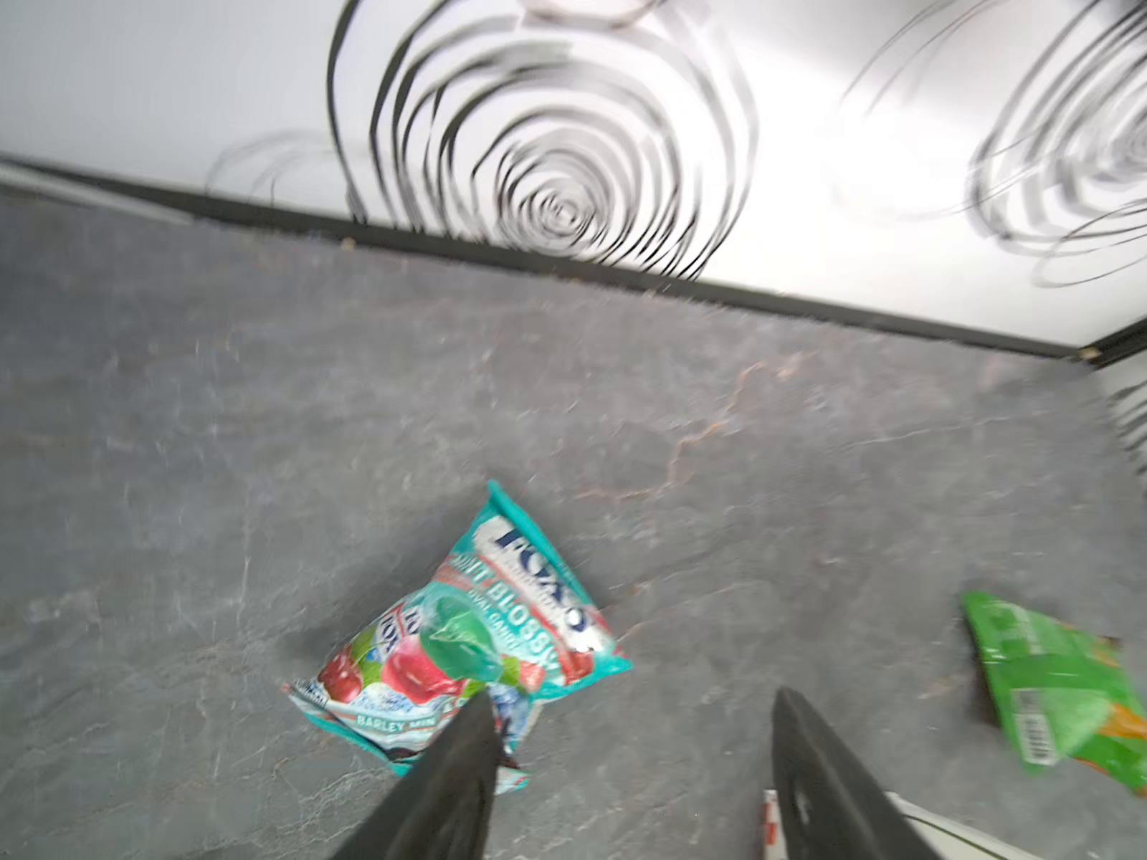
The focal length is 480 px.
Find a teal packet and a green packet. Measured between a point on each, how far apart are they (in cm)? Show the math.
Teal packet: pixel (501, 628), depth ≈ 24.5 cm
Green packet: pixel (1069, 709), depth ≈ 36.2 cm
Offset in the image plane ≈ 40.8 cm
Depth offset = 36.2 − 24.5 = 11.7 cm
Total distance = √(offset in the image plane² + depth offset²) = √(40.8² + 11.7²) = 42.4 cm
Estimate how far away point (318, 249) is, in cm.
34.4
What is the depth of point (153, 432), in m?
0.276
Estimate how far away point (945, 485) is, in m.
0.477
